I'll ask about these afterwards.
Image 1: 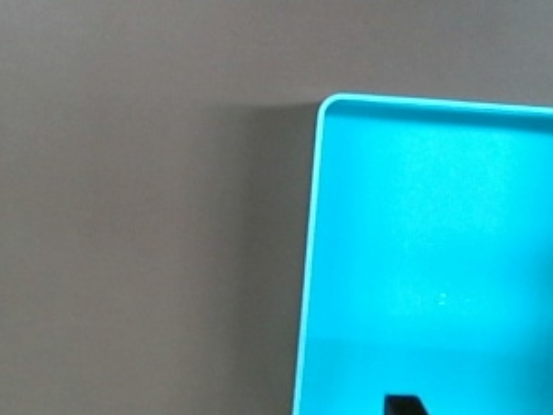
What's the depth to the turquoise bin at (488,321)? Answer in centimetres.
56.9 centimetres

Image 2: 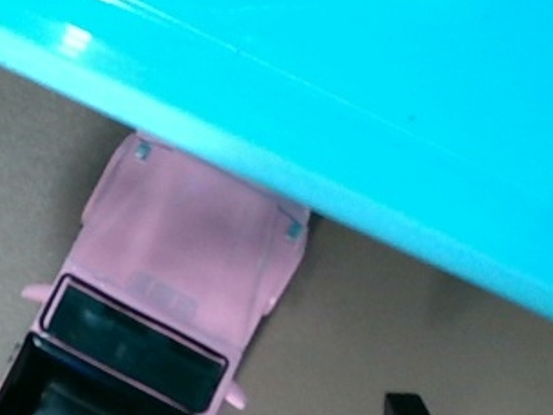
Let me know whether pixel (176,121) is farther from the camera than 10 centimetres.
no

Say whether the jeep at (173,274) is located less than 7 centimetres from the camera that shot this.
no

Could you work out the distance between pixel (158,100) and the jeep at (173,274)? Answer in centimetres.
5.6 centimetres

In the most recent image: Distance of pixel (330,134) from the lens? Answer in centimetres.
11.5 centimetres

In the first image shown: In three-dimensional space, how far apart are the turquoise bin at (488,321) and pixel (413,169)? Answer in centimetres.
13.7 centimetres

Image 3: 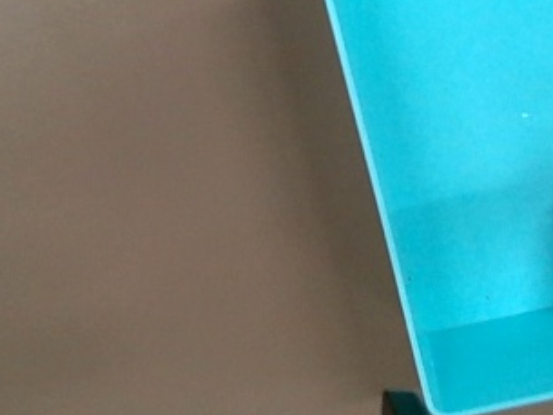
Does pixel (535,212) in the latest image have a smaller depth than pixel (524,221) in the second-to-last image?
no

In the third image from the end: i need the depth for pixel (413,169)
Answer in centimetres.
53.6 centimetres

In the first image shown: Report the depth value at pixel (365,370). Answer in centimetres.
57.1 centimetres

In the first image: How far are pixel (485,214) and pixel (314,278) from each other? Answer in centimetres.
13.9 centimetres

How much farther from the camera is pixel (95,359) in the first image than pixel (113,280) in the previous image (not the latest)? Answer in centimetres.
42.6 centimetres

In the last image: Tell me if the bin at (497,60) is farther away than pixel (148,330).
no

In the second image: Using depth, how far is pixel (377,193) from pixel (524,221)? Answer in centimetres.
4.4 centimetres

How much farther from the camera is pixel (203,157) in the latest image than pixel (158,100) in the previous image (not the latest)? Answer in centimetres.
43.8 centimetres

